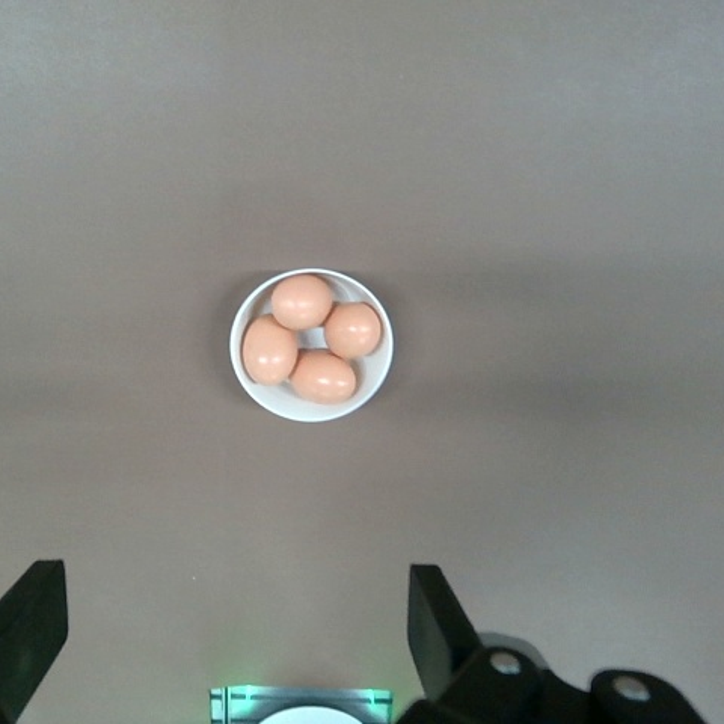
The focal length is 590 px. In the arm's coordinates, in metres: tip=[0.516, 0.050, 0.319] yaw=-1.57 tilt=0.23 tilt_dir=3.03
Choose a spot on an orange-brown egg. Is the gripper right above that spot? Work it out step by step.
Orange-brown egg: pixel (353, 328)
Spot straight below the gripper: (272, 312)
Error right in the image ≈ 0.060 m
Error up in the image ≈ -0.009 m
Image right, in the arm's axes = (cos(yaw), sin(yaw)) = (cos(-1.57), sin(-1.57)) = (0.001, -1.000)
Image up, in the arm's axes = (-sin(yaw), cos(yaw)) = (1.000, 0.001)
Move = error right · image right + error up · image up = 0.060 · (0.001, -1.000) + (-0.009) · (1.000, 0.001) = (-0.009, -0.060) m
New position = tip + move = (0.516, 0.050) + (-0.009, -0.060) = (0.507, -0.010) m
Length of the move = √((-0.009)² + (-0.060)²) = 0.061 m
Lined up (within 0.02 m)? 0.061 ≥ 0.02, so no
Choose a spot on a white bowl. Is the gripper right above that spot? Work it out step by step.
White bowl: pixel (275, 398)
Spot straight below the gripper: (272, 312)
Error right in the image ≈ 0.001 m
Error up in the image ≈ -0.071 m
Image right, in the arm's axes = (cos(yaw), sin(yaw)) = (cos(-1.57), sin(-1.57)) = (0.001, -1.000)
Image up, in the arm's axes = (-sin(yaw), cos(yaw)) = (1.000, 0.001)
Move = error right · image right + error up · image up = 0.001 · (0.001, -1.000) + (-0.071) · (1.000, 0.001) = (-0.071, -0.001) m
New position = tip + move = (0.516, 0.050) + (-0.071, -0.001) = (0.445, 0.049) m
Length of the move = √((-0.071)² + (-0.001)²) = 0.071 m
Lined up (within 0.02 m)? 0.071 ≥ 0.02, so no
